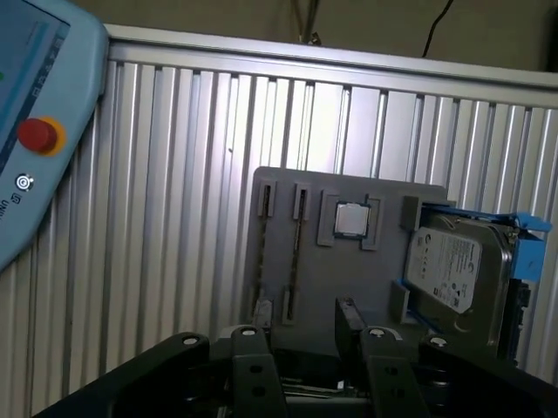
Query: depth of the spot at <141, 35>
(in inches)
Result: Depth: 13.7 in.
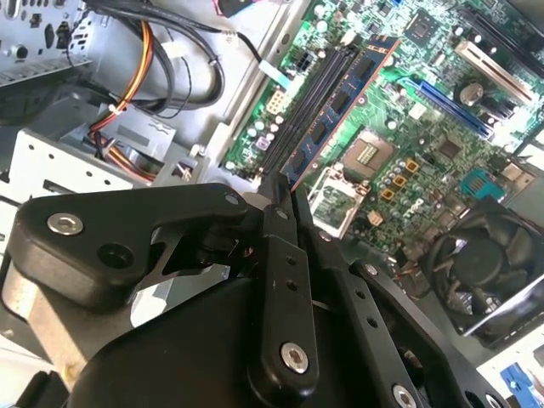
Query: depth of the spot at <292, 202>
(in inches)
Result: Depth: 5.6 in.
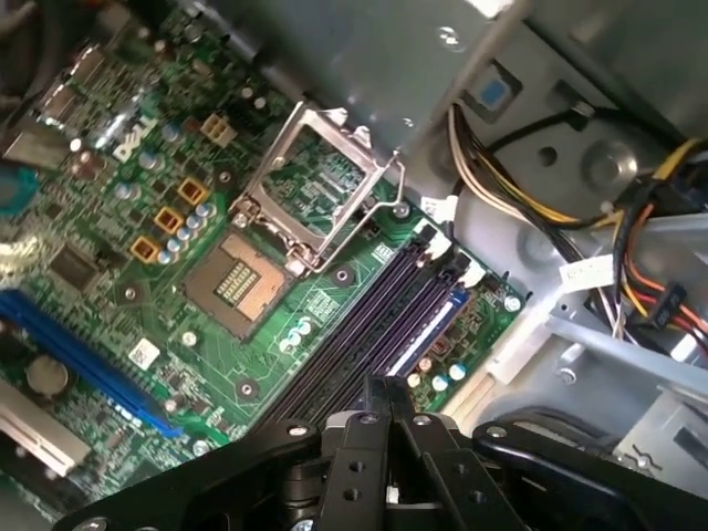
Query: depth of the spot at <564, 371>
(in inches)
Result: Depth: 7.5 in.
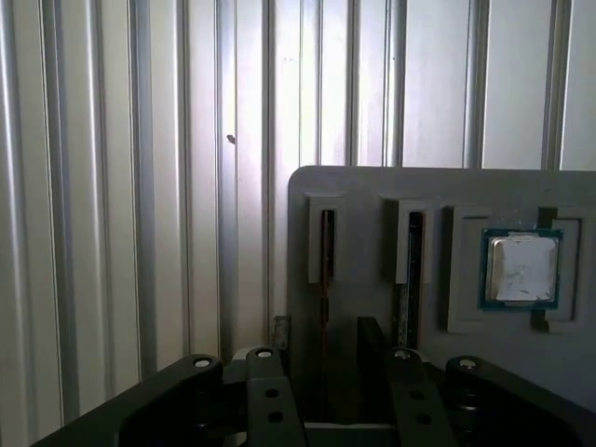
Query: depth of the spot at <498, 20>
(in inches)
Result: Depth: 6.8 in.
